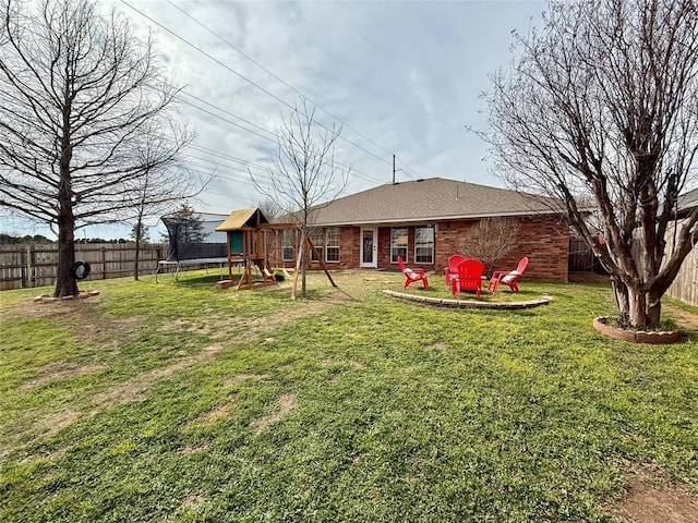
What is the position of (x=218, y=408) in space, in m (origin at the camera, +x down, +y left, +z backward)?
(1.30, 1.15, -2.76)

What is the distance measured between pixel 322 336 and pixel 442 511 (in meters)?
3.18

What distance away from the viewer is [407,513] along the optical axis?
66.4 inches

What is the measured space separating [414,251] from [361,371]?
11305mm

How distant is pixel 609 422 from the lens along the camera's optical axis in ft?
8.13

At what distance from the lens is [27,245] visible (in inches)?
443

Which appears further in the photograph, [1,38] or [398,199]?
[398,199]

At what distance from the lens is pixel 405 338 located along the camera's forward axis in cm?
457

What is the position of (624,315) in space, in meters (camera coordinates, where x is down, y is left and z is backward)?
(0.83, -4.25, -4.81)

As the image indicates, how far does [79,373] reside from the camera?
354 cm

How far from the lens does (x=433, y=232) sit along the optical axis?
540 inches

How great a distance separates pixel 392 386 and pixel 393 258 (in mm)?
12164

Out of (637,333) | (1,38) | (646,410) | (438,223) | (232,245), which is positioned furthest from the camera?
(438,223)

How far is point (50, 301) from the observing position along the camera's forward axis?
7.47 m

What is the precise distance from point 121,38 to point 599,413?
1167 cm

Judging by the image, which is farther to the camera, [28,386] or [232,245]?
[232,245]

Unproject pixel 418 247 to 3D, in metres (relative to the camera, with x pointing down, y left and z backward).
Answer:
(-0.62, -3.16, -14.20)

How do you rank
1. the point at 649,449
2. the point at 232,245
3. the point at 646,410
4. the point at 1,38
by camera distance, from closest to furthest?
the point at 649,449 < the point at 646,410 < the point at 1,38 < the point at 232,245

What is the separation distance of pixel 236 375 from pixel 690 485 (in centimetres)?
364

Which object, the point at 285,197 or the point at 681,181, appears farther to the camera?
the point at 285,197

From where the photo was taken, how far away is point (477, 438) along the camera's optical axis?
7.54 ft

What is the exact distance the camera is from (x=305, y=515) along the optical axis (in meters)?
1.68

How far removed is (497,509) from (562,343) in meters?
3.26
